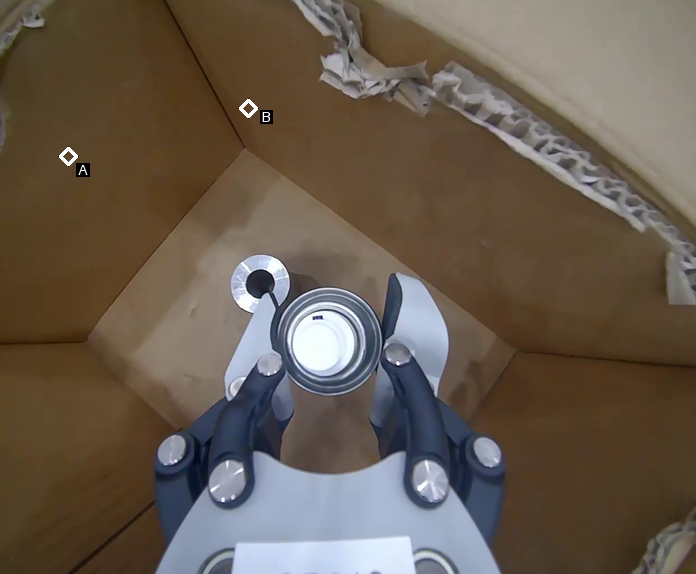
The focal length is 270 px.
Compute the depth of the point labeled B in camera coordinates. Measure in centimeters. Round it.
I'd estimate 17 cm.
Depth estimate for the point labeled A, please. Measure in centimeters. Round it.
12 cm, roughly.
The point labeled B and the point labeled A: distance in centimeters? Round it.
My estimate is 10 cm.
